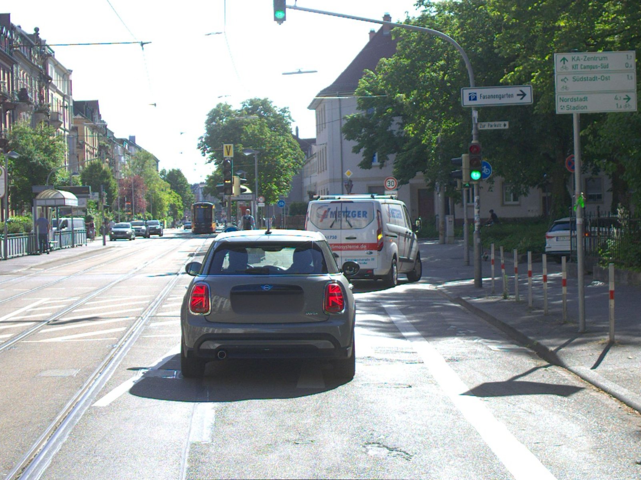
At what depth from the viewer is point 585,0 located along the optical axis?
36538mm

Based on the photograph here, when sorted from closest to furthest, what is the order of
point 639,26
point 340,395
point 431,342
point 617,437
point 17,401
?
point 617,437 < point 17,401 < point 340,395 < point 431,342 < point 639,26

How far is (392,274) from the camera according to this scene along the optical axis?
29.8 m

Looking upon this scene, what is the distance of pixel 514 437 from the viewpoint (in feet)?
32.2

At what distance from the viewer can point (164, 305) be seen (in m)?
23.2

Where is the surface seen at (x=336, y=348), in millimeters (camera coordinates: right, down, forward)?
(142, 980, 12517)

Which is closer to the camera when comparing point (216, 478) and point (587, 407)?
point (216, 478)

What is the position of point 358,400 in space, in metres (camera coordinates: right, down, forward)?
(0.32, 1.33, 11.50)

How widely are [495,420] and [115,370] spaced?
4.58m

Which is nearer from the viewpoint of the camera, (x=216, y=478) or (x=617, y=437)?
(x=216, y=478)

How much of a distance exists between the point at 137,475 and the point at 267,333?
14.5 feet

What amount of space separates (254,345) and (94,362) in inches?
92.4

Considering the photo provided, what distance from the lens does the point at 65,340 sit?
16.6 meters

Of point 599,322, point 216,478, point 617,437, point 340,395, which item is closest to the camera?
point 216,478

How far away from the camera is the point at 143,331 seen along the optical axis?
18.3 meters

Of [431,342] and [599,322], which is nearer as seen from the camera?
[431,342]

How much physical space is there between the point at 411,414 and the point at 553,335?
6784 millimetres

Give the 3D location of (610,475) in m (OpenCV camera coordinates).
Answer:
(1.73, 1.40, 8.23)

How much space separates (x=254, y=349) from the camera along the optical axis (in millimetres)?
12514

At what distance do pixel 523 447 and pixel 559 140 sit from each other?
38.5 m

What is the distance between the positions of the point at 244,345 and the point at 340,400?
1.36 metres

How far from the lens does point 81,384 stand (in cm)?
1220

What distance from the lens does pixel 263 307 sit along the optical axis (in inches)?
495
